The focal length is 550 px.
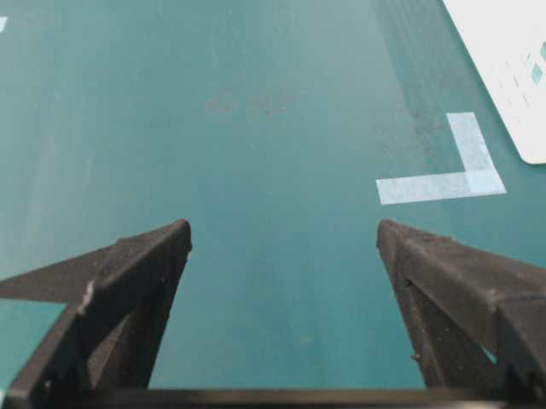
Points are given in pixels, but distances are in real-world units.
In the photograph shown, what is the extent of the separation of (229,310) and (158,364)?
0.043m

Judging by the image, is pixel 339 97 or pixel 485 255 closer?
pixel 485 255

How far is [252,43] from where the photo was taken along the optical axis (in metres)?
0.394

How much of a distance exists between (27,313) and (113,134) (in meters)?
0.271

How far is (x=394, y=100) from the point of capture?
0.363m

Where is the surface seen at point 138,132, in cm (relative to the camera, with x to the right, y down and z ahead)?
(-8.1, -5.0, 34.3)

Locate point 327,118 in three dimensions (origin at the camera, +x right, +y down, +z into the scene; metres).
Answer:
(0.036, -0.060, 0.353)

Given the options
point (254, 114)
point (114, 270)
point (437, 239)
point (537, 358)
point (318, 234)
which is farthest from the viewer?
point (254, 114)

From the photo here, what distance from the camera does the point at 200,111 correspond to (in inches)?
13.96

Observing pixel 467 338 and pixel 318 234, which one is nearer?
pixel 467 338

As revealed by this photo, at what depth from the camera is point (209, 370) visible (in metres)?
0.258

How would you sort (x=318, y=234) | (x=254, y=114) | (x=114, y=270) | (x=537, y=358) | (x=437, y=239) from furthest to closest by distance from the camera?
(x=254, y=114) > (x=318, y=234) > (x=437, y=239) > (x=114, y=270) > (x=537, y=358)

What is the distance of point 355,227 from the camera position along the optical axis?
0.306m

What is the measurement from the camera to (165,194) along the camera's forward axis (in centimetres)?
31.6

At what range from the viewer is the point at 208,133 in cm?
34.4

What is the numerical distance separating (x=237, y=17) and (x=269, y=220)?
183 mm

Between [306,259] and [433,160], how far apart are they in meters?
0.106

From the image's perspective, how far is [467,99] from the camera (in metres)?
0.366

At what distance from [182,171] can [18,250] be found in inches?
3.86

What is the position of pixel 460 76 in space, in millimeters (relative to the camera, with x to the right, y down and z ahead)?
(130, -93, 378)

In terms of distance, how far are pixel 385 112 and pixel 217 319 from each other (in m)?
0.175

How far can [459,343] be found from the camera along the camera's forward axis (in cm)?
12.2

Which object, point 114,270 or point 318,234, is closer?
point 114,270
